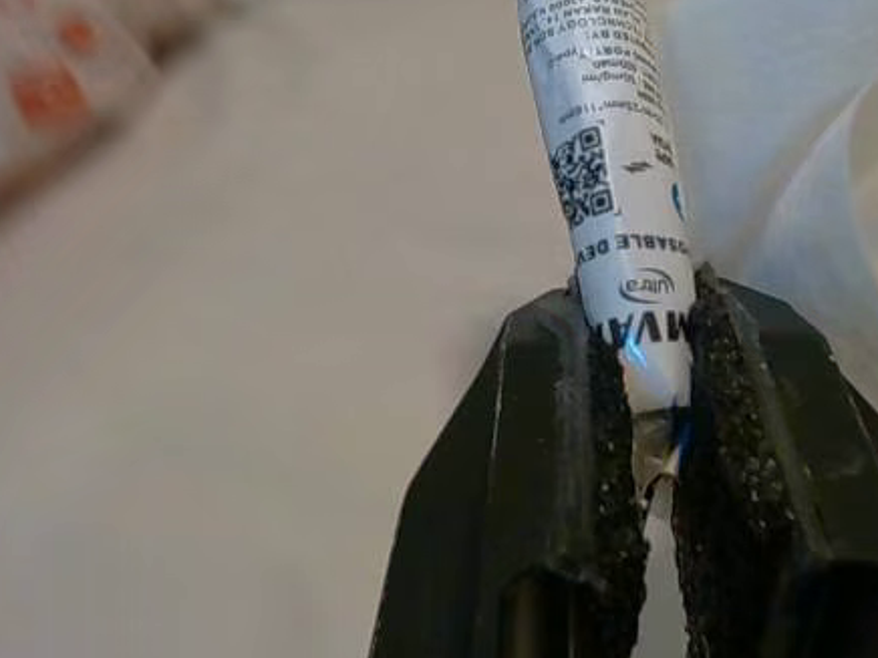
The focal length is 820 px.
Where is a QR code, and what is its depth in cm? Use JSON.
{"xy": [578, 159], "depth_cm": 9.6}
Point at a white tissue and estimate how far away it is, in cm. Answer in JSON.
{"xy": [806, 59], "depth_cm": 11.8}
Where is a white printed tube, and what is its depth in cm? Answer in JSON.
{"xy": [582, 5], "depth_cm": 10.4}
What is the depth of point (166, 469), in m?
0.250
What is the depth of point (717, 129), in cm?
11.8
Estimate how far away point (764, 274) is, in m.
0.113
